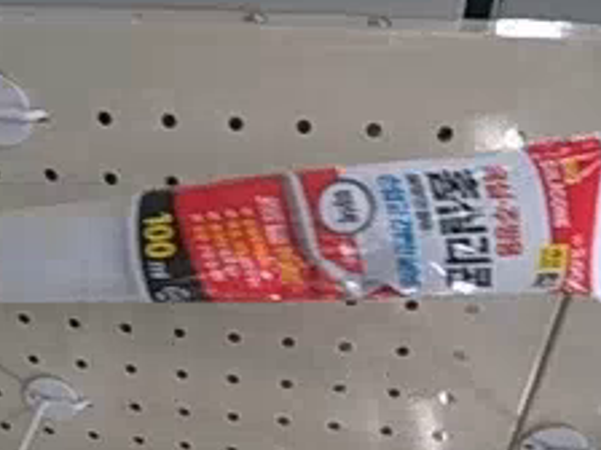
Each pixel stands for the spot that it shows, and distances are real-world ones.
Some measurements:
Pixel (181, 87) from pixel (473, 76), distance? Round it. Don't use digits.
twelve centimetres
From pixel (44, 437), how far is pixel (497, 170)? Round it. Don't use digits.
thirty-two centimetres
Now find how far pixel (234, 389) is from pixel (339, 119). Round it. Don't use digits.
sixteen centimetres
Depth of pixel (473, 76) from the viewer? Round it. Don't use digits.
twenty-four centimetres
Depth of pixel (497, 170) from the viewer? Round it. Don't use digits.
sixteen centimetres
